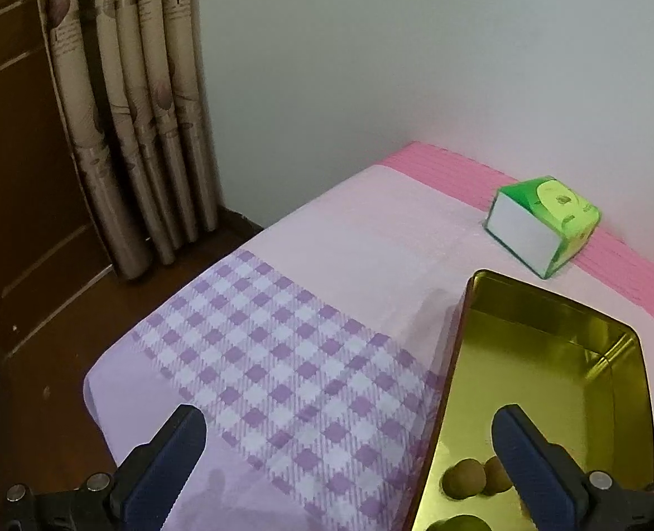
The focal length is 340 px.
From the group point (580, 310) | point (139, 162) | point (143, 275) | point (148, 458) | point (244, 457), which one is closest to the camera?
point (148, 458)

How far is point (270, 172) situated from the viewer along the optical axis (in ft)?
2.91

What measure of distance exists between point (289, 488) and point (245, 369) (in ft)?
0.31

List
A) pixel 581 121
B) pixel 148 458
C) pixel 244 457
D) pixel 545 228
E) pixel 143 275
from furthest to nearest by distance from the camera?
pixel 143 275, pixel 581 121, pixel 545 228, pixel 244 457, pixel 148 458

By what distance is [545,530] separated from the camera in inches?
2.06

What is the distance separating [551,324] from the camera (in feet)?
0.83

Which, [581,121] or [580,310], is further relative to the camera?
[581,121]

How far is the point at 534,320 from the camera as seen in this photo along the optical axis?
258 millimetres

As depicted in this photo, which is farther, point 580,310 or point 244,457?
point 580,310

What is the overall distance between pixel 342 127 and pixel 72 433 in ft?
3.28

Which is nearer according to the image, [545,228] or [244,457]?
[244,457]

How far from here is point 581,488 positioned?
0.165 feet

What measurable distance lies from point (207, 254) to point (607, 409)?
112.0cm

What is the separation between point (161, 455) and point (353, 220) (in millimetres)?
324

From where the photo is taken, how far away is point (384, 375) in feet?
0.77

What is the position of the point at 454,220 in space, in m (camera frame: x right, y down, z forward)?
(0.148, -0.055, 0.383)

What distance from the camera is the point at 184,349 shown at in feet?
0.82

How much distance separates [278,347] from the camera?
254 mm

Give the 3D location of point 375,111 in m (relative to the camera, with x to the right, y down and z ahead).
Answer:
(0.085, -0.289, 0.591)

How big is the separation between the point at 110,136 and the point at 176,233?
0.39m

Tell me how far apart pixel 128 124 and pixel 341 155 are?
0.55 metres

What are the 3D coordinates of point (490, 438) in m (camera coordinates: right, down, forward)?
(0.112, 0.117, 0.196)

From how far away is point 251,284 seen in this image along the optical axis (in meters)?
0.30
